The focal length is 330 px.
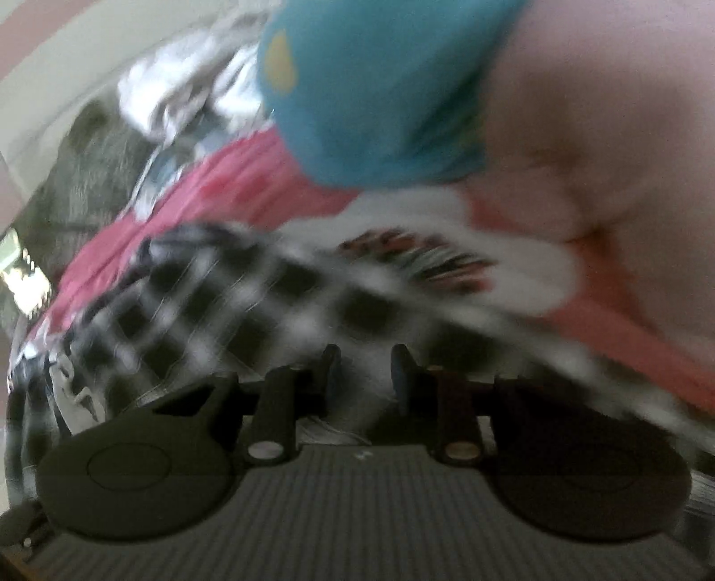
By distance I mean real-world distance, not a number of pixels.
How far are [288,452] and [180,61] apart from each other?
56.3cm

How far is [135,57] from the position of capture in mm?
461

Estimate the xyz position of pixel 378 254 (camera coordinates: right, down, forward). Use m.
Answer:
(0.010, -0.016, 0.247)

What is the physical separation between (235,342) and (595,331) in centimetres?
22.9

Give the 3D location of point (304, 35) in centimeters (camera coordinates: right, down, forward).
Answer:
(-4.5, -18.0, 20.0)

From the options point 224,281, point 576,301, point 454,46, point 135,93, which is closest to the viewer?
point 454,46

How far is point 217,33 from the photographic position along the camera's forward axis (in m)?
0.425

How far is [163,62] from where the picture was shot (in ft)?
1.232

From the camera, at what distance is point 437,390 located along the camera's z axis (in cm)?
8.2

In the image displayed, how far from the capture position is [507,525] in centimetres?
3.8

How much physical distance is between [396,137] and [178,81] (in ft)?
1.314

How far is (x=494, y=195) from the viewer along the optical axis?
0.778 ft

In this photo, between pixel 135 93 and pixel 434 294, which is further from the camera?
pixel 135 93

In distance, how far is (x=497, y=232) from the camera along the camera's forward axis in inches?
8.93

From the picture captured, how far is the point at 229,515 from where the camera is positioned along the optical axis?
3.9cm

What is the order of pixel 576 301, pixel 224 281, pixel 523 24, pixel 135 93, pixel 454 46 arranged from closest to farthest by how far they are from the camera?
pixel 523 24, pixel 454 46, pixel 576 301, pixel 224 281, pixel 135 93

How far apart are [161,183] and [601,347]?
54.9 centimetres

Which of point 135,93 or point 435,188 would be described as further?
point 135,93

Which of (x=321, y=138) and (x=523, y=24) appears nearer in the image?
(x=523, y=24)

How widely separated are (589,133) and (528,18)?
0.058 meters

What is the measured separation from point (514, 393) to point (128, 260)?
0.446m

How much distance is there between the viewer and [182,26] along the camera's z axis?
1.598ft

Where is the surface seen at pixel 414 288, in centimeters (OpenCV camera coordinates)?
(3.2, 0.8, 21.6)
